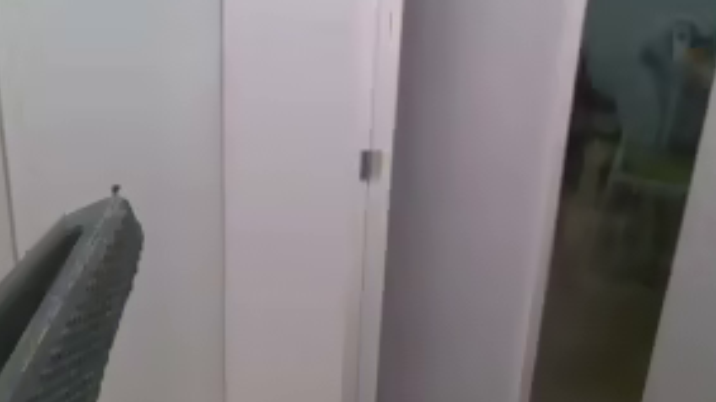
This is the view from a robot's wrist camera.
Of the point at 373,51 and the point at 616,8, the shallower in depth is the point at 373,51.
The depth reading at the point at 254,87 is 132 cm.
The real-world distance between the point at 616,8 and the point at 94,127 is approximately 206 cm.
